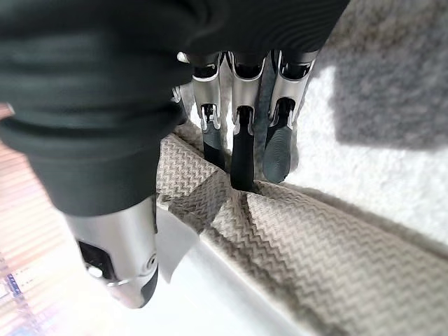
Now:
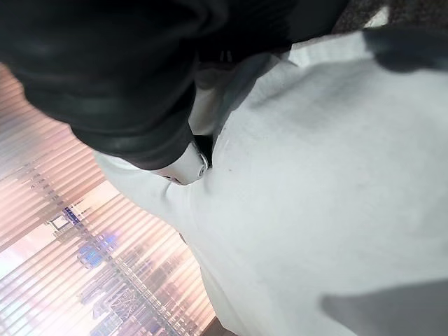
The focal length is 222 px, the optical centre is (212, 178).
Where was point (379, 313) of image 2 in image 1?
out of view
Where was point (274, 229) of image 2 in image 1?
out of view
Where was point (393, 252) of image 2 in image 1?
out of view
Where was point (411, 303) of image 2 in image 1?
out of view
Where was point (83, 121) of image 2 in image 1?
on the gripper
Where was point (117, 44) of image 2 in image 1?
on the gripper
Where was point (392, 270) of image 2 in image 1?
out of view
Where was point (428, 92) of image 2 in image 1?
out of view
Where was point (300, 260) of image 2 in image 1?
out of view
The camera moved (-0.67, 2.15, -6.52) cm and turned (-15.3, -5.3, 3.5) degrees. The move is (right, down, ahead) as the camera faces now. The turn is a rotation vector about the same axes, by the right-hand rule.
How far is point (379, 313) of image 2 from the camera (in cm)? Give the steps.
Same point in image 1: out of view, so can't triangulate
Estimated depth ≈ 8.5 cm
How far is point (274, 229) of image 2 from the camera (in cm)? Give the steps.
Same point in image 1: out of view, so can't triangulate
Estimated depth ≈ 8.9 cm
